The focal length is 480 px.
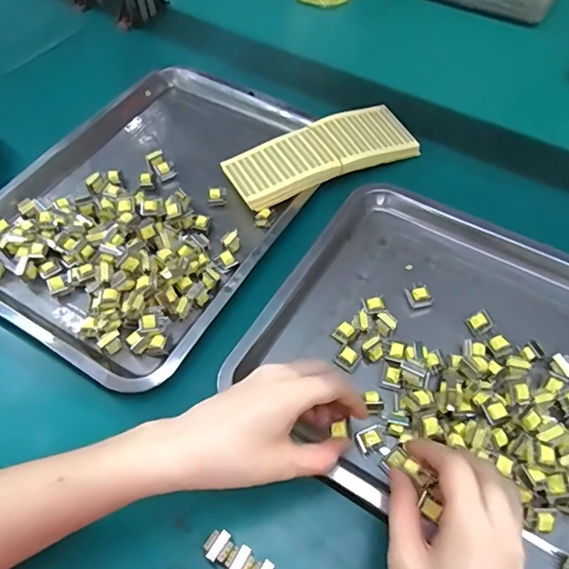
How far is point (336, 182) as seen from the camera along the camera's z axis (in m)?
0.52

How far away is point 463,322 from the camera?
17.18 inches

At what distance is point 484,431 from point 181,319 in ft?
0.88

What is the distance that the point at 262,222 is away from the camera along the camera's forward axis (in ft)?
1.62

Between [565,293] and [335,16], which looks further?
[335,16]

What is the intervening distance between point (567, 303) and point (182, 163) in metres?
0.46

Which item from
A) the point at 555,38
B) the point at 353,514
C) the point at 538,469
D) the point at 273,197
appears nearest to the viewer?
the point at 538,469

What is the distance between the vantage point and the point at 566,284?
0.45 metres

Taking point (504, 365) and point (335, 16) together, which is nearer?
point (504, 365)

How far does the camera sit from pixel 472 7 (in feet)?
2.47

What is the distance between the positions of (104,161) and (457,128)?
0.46 meters

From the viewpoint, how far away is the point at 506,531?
24.9cm

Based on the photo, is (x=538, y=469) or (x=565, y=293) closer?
(x=538, y=469)

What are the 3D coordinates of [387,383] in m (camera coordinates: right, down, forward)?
(0.085, 0.082, 0.393)

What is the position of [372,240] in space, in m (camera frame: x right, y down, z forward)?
(0.091, -0.045, 0.488)

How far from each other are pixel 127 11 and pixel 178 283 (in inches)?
20.25

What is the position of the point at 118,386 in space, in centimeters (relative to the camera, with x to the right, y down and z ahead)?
(-13.3, 8.2, 38.1)

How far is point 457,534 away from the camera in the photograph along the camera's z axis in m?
0.25

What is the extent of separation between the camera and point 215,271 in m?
0.46

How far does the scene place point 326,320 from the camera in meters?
0.44

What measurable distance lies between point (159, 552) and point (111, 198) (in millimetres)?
327

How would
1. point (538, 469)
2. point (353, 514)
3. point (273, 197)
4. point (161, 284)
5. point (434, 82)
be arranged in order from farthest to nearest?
point (434, 82) → point (273, 197) → point (161, 284) → point (353, 514) → point (538, 469)

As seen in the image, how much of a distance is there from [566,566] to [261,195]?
1.280 ft
